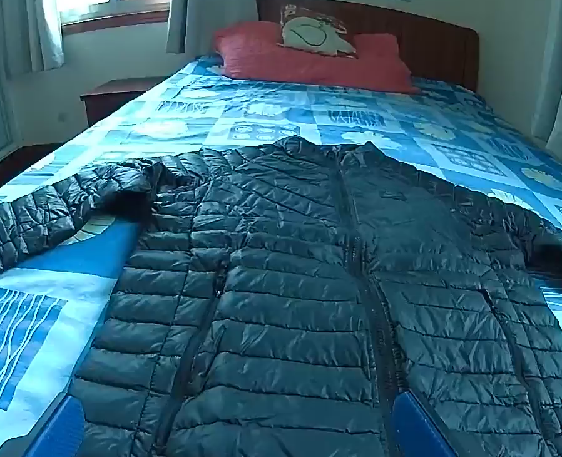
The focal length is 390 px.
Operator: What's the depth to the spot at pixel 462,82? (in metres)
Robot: 1.784 m
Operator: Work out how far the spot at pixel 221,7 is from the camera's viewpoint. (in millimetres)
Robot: 1678 mm
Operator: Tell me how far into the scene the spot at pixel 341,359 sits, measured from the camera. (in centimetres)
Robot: 31.0 cm
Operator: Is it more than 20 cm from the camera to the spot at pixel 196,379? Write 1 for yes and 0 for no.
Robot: 1
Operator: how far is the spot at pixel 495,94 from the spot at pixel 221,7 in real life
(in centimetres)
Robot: 136.9 cm
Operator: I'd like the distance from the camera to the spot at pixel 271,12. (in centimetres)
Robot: 170.8 cm
